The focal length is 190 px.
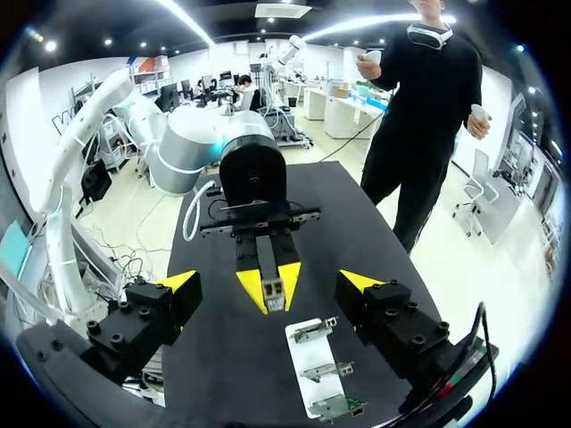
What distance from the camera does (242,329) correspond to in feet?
1.106

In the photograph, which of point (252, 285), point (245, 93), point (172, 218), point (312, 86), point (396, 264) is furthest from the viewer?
point (312, 86)

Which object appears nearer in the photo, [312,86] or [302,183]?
[302,183]

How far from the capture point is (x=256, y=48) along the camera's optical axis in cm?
430.8

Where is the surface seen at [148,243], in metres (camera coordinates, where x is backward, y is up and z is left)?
(-1.427, -0.328, 1.155)

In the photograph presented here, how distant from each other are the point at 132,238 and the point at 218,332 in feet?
5.649

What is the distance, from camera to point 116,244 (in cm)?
139.8

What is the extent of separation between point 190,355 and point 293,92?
591.5 centimetres

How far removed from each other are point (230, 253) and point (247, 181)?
33.9 cm

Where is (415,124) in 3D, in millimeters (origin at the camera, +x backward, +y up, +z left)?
(-551, 341, -571)

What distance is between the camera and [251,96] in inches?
89.41

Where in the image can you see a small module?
(275, 291)

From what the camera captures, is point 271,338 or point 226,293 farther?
point 226,293

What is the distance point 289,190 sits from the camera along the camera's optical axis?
0.677 meters

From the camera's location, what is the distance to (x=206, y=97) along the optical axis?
6.338 feet

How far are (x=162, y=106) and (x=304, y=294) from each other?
2665 mm

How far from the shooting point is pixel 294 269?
0.529 feet

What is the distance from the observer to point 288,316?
1.180 feet
